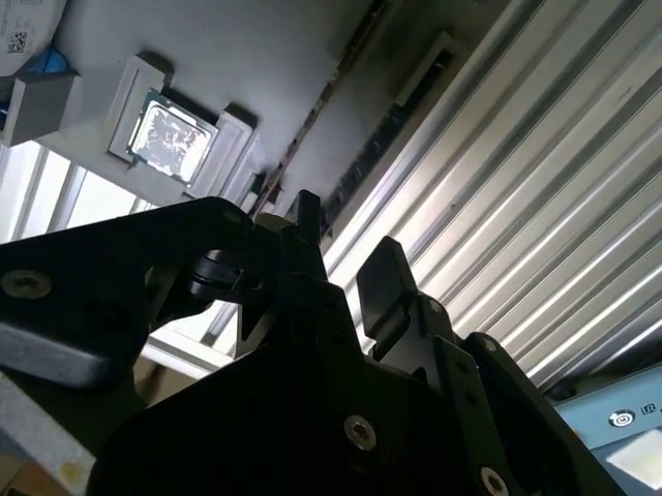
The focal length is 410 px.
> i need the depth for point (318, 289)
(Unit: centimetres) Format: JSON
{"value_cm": 9.3}
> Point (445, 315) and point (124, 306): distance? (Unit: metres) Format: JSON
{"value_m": 0.083}
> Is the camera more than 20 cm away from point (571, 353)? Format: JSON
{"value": true}
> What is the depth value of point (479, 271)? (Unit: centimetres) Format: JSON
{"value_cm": 26.6}
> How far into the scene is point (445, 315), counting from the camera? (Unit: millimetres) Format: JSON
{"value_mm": 117}
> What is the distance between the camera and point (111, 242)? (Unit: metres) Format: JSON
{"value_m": 0.080}
